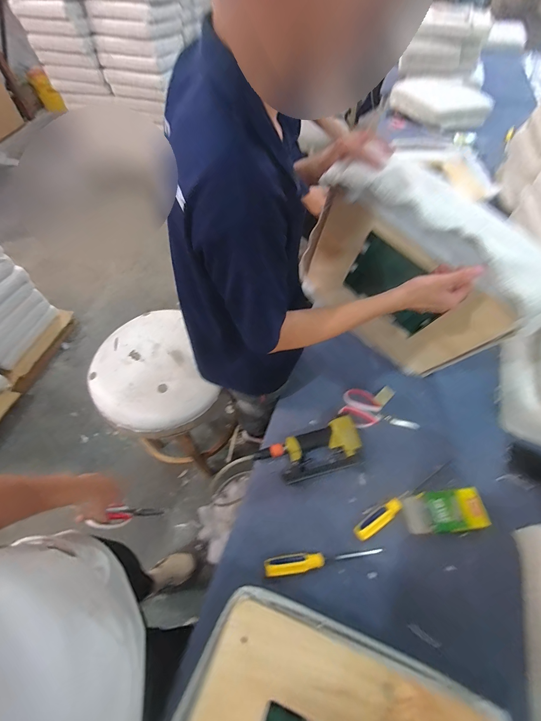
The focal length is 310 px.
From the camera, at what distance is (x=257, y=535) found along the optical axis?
2.189ft

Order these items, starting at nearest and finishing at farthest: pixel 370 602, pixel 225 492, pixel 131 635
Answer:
pixel 131 635 < pixel 370 602 < pixel 225 492

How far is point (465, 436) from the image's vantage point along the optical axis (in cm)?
78.4

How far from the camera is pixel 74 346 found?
6.523ft

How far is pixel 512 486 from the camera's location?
0.72 meters

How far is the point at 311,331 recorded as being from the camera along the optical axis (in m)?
0.56

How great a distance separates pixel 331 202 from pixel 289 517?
0.71 meters

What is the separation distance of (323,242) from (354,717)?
902 millimetres

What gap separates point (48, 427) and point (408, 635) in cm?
187.8

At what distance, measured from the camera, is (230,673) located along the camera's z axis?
0.50 m

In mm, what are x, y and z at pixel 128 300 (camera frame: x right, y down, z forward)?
(-1004, -421, 2167)

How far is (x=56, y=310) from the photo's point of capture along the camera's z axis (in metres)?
1.95

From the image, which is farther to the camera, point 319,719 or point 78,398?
point 78,398

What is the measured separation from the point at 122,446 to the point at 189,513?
51.3 centimetres

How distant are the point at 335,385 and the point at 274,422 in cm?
20.3

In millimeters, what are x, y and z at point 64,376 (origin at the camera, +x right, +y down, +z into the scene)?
(-1243, 99, 1850)

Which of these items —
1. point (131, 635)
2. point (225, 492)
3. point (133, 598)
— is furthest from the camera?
point (225, 492)

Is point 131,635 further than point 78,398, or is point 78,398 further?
point 78,398

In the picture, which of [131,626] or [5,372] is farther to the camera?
[5,372]

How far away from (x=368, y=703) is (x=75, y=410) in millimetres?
1817

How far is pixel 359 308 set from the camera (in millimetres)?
548

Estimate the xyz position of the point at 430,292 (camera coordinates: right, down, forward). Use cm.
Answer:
(27.4, -11.7, 52.6)

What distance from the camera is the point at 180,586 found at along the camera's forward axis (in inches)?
50.55
